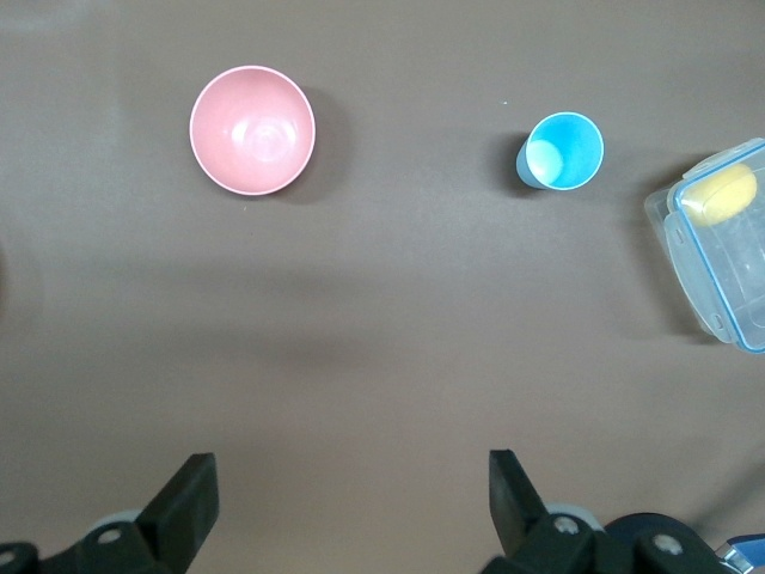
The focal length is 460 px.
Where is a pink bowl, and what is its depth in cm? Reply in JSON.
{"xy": [254, 124], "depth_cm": 53.2}
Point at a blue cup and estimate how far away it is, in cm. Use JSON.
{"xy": [562, 152], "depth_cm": 52.5}
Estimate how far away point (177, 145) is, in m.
0.546
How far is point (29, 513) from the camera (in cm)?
59.7
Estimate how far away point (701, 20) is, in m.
0.517
